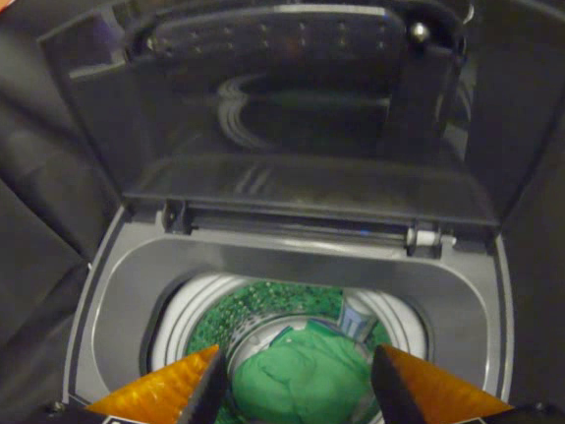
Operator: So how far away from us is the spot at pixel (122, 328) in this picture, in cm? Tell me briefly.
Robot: Along the camera's viewing axis, the spot at pixel (122, 328) is 22 centimeters out.
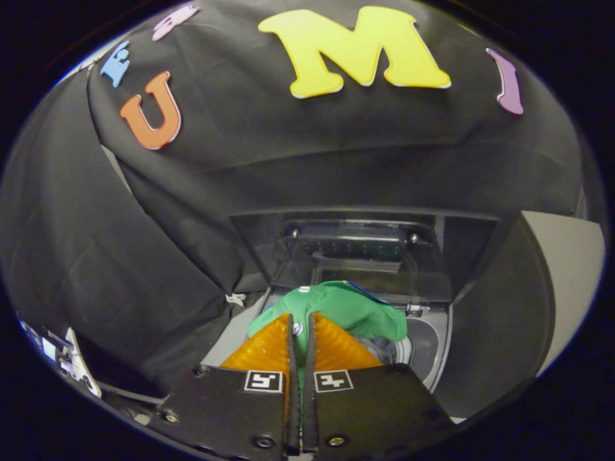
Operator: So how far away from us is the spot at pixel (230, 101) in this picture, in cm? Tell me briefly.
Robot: Along the camera's viewing axis, the spot at pixel (230, 101) is 38 centimeters out.
